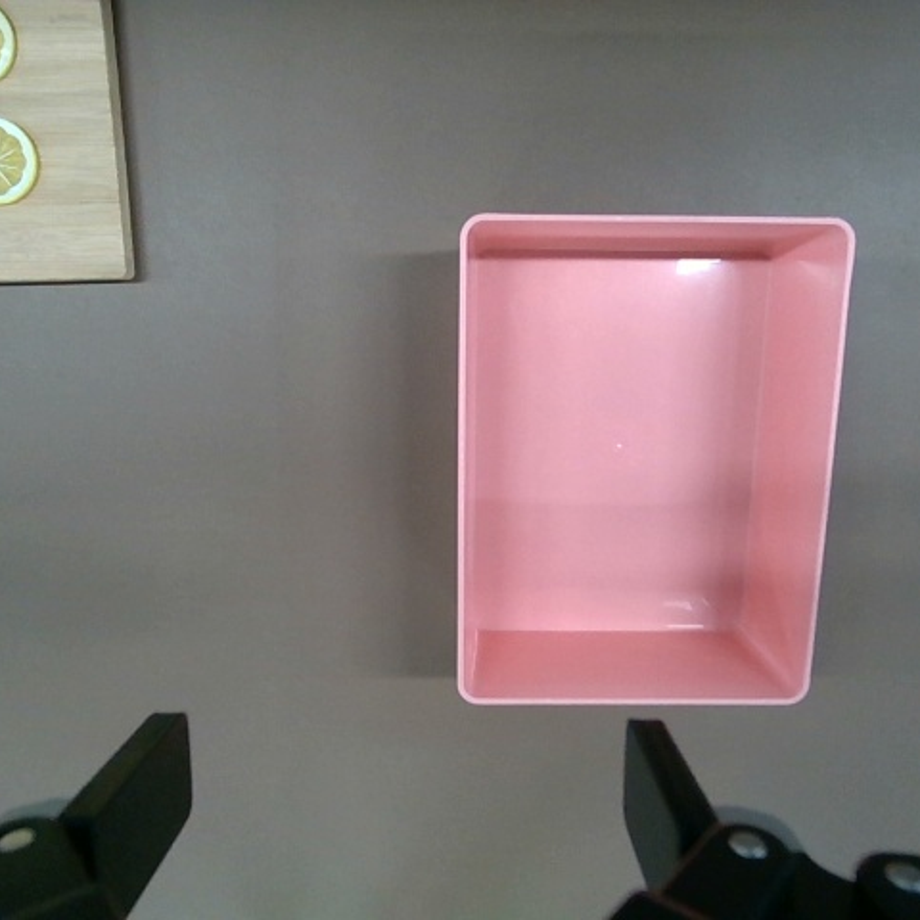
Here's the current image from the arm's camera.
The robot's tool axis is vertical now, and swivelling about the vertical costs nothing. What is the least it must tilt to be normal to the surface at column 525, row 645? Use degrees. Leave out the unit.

88

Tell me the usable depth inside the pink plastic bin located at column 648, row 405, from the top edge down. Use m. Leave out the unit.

0.098

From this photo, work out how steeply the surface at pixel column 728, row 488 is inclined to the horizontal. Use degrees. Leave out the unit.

1

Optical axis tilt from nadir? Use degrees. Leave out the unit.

11

